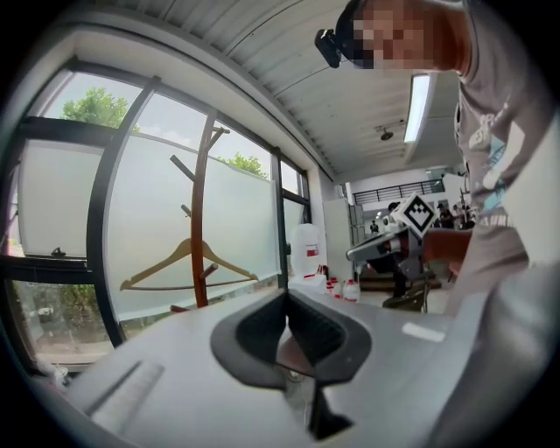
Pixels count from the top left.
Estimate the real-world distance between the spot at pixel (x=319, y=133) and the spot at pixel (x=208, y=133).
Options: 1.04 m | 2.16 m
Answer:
2.16 m
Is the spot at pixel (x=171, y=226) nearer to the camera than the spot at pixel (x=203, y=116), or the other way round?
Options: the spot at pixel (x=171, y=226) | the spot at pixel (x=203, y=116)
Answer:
the spot at pixel (x=171, y=226)
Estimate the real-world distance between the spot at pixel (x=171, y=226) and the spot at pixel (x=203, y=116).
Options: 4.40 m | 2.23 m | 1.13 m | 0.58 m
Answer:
1.13 m
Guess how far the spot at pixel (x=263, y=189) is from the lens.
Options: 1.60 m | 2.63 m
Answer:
1.60 m
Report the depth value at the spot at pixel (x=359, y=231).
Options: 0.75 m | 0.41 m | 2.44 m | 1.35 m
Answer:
2.44 m
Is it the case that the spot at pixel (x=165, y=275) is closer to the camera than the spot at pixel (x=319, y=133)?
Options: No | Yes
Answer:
Yes
